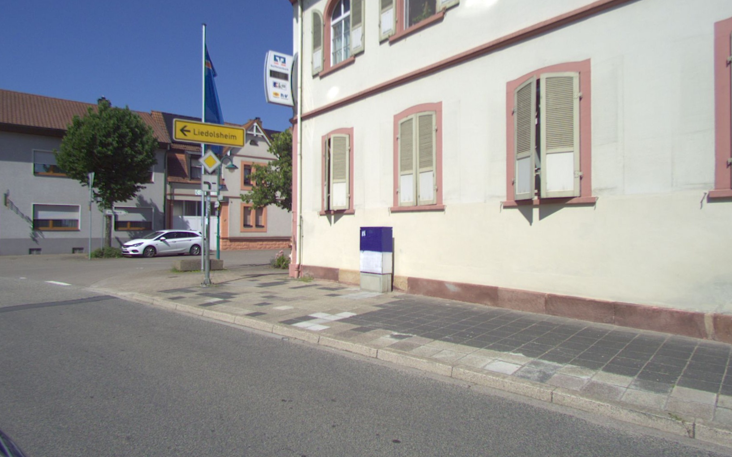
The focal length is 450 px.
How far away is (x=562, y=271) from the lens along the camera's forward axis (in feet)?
22.7

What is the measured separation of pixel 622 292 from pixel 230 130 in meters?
9.26

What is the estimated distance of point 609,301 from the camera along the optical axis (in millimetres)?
6385

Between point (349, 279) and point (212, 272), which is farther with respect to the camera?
point (212, 272)

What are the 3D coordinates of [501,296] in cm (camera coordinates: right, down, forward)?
(231, 113, 771)

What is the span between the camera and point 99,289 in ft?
37.7

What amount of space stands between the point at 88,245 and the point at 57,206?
239 inches

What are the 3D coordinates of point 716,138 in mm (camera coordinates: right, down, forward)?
(4233, -1066, 5471)

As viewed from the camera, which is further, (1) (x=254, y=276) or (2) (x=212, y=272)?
(2) (x=212, y=272)

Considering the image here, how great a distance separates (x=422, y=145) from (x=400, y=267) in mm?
2542

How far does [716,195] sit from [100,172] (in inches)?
1011

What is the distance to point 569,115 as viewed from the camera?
6696 millimetres

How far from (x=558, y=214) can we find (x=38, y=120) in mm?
29341

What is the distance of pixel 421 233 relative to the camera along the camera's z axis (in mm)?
9143

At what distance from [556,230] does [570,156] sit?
1117 mm

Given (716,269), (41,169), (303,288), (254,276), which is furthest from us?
(41,169)

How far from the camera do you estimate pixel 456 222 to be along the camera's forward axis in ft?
27.9

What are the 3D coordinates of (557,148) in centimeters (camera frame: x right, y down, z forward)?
(354, -143, 831)

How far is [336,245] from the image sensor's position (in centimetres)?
1140

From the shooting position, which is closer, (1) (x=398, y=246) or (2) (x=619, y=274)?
(2) (x=619, y=274)

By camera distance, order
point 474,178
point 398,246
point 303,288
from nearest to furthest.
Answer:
point 474,178
point 398,246
point 303,288

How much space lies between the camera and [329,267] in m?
11.6

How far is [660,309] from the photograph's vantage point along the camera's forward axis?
5871mm
